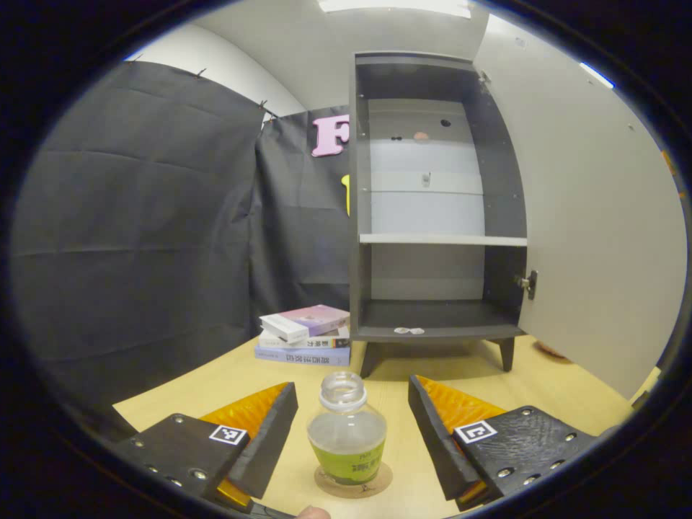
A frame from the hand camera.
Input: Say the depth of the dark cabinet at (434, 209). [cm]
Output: 68.1
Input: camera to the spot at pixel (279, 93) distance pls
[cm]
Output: 197.2
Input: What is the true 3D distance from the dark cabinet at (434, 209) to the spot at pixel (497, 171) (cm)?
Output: 25.0
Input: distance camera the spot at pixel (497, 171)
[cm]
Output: 49.5
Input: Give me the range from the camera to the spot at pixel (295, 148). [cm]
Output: 117.2
